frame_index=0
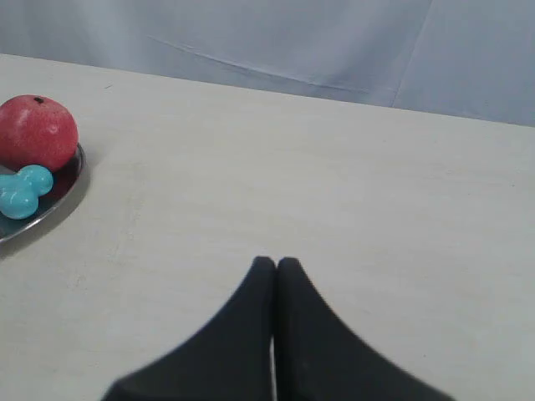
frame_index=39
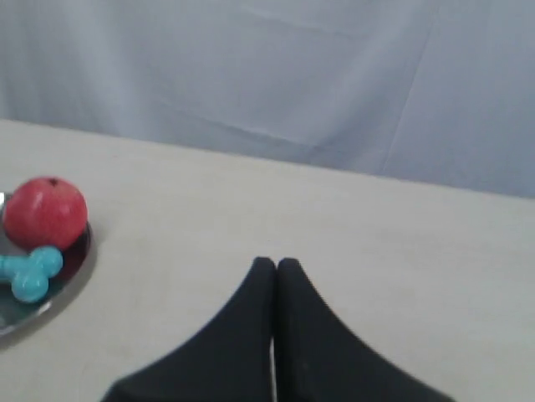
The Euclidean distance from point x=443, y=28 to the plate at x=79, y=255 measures 0.764 m.
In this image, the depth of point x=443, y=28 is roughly 0.817 m.
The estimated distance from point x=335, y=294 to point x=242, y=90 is 0.605 m.
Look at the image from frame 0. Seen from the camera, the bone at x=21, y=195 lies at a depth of 0.358 m.
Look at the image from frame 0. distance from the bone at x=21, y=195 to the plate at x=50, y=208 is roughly 0.026 m
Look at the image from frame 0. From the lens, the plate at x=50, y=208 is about 0.374 m away.
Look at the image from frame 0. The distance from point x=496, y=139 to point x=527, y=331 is 0.331 m.
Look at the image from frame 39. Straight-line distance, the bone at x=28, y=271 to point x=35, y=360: 0.083 m.
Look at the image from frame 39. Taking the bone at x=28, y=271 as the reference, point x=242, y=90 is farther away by 0.540 m.
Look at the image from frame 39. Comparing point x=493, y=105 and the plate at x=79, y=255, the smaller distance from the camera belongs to the plate at x=79, y=255.
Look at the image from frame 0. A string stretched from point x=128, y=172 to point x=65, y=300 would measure 0.176 m.
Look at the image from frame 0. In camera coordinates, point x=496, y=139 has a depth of 0.575 m.
